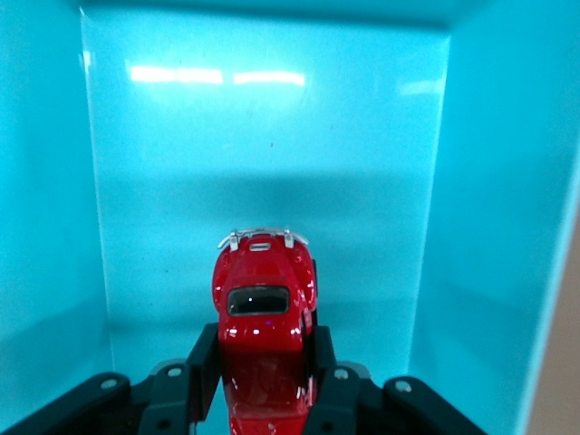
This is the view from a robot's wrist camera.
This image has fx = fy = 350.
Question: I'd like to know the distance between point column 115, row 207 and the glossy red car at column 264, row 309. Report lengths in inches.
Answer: 5.3in

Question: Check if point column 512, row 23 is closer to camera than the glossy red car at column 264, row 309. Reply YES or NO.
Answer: NO

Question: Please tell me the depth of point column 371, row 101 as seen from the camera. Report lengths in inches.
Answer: 8.6in

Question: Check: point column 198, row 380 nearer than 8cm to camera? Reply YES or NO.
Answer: NO

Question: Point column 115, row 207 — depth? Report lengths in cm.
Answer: 21.7cm

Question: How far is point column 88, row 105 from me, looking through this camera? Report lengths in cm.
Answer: 20.1cm

